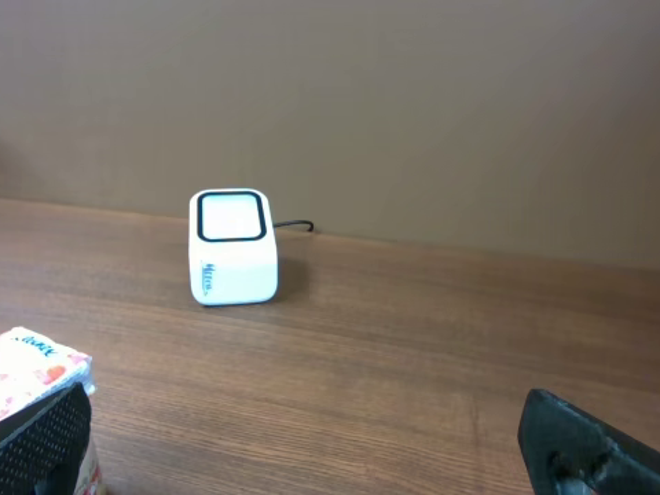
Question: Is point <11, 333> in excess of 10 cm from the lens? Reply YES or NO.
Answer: YES

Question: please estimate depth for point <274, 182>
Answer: 62.3 cm

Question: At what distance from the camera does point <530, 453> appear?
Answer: 9.3 cm

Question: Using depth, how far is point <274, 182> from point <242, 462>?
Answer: 40.5 cm

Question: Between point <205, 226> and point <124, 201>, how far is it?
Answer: 28.4 cm

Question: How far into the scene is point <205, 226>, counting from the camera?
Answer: 46.5 cm

